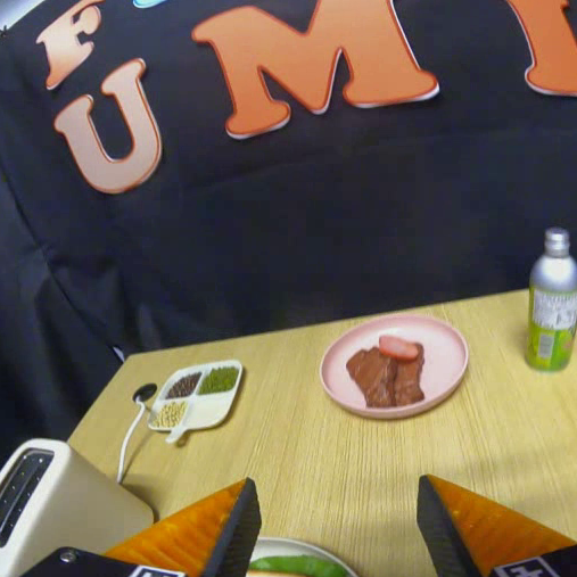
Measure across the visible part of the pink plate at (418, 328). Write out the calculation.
Physical span ≈ 20.1 cm
Edges: (320, 366), (466, 366)
Apparent span = 466 − 320 = 146 px
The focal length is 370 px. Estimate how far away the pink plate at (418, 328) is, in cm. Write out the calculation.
Depth = focal length × physical span ÷ apparent span = 370 × 20.1 ÷ 146 = 50.9 cm
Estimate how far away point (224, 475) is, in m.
0.412
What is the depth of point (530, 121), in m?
0.431
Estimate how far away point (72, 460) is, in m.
0.269
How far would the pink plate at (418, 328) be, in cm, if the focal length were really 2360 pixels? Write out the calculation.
Depth = focal length × physical span ÷ apparent span = 2360 × 20.1 ÷ 146 = 324.9 cm
